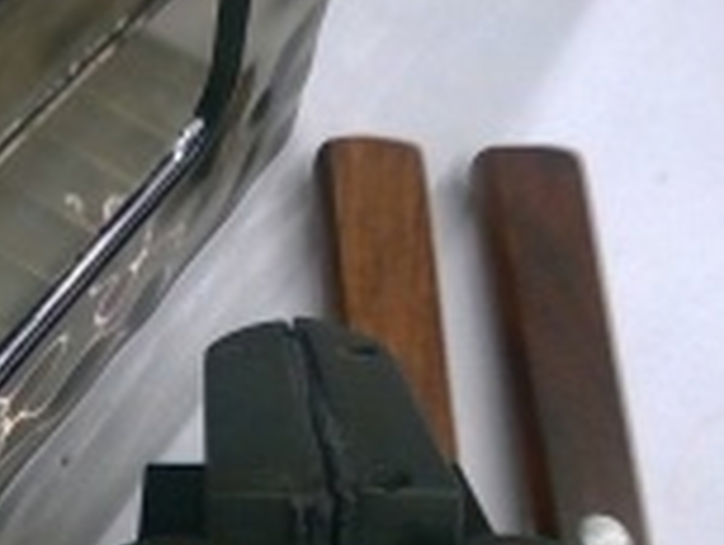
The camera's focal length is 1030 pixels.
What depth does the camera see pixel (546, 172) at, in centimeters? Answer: That's 15.7 centimeters.
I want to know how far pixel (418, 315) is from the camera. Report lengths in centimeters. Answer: I'd estimate 13.9 centimeters.
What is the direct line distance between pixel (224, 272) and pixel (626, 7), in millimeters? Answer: ~97 millimeters
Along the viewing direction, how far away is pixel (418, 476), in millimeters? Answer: It's about 78 millimeters away.
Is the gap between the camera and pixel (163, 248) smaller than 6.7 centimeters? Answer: no
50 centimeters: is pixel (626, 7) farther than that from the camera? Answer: no
